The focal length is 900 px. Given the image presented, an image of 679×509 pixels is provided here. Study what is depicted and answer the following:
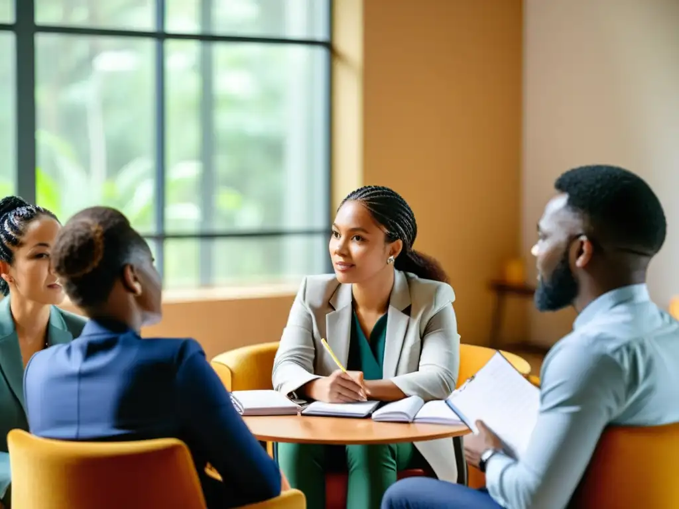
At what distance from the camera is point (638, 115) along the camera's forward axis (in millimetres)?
5891

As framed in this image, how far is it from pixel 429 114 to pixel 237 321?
200cm

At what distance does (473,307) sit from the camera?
21.9 feet

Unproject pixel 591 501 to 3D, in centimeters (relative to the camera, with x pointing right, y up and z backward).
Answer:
(49, -49, -177)

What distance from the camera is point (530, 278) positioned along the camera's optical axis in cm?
672

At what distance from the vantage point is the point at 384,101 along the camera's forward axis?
244 inches

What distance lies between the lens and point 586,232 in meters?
1.77

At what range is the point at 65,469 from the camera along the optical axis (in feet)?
5.84

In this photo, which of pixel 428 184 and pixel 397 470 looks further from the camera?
pixel 428 184

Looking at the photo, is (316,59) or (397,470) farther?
(316,59)

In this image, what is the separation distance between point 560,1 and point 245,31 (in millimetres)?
2270

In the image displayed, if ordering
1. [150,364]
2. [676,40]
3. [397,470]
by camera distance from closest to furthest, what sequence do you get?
[150,364]
[397,470]
[676,40]

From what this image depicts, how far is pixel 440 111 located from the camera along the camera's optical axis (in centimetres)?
642

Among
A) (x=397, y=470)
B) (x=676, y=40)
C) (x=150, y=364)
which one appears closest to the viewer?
(x=150, y=364)

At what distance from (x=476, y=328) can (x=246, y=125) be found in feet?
7.41

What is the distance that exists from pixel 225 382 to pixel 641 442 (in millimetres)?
1846

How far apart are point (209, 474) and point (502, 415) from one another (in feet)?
2.18

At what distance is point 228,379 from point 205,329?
96.7 inches

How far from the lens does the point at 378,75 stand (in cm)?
617

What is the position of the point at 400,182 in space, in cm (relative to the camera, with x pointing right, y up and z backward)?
(43, 50, -629)

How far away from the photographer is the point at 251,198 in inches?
243

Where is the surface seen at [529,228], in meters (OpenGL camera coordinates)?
(1.43, 0.19, -6.79)
